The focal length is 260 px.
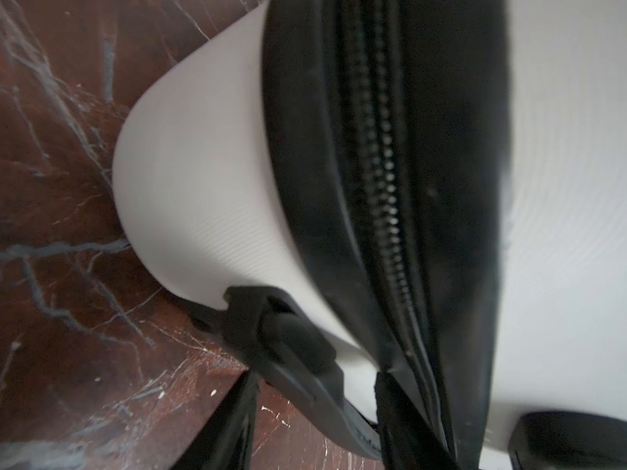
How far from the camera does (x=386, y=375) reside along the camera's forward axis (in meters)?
0.084

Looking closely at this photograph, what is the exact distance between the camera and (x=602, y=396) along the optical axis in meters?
0.064

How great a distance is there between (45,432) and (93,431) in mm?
14

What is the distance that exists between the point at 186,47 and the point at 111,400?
0.157 meters

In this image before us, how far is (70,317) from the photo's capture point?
0.091 m

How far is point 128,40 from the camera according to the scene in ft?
0.376

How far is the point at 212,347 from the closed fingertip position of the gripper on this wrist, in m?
0.073

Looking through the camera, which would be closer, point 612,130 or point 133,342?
point 612,130

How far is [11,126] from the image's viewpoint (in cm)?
8.2

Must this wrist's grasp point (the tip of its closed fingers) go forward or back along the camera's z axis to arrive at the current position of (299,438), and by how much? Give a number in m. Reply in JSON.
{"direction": "forward", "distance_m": 0.118}

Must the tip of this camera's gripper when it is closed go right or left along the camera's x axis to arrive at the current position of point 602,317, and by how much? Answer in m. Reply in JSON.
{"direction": "right", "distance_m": 0.056}

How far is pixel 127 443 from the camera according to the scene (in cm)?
10.4

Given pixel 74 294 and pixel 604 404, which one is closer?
pixel 604 404

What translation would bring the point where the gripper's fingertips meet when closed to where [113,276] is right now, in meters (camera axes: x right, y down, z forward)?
(-0.078, -0.035, 0.009)

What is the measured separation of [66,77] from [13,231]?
5.4cm

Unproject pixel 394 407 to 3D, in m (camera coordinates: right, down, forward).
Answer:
(0.023, 0.045, 0.073)

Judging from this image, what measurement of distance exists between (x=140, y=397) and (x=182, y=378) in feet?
0.062

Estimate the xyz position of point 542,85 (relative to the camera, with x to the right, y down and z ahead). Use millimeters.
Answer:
(34, -21, 39)

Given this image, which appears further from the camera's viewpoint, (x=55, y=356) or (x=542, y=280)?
(x=55, y=356)

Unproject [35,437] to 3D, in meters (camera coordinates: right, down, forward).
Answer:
(-0.086, 0.058, 0.082)

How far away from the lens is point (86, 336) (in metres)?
0.095

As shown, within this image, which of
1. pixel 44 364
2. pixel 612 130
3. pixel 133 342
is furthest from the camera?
pixel 133 342

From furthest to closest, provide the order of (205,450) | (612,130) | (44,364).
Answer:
(44,364) → (205,450) → (612,130)

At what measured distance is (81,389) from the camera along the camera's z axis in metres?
0.093

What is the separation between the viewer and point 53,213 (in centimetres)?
8.9

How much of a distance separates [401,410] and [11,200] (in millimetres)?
128
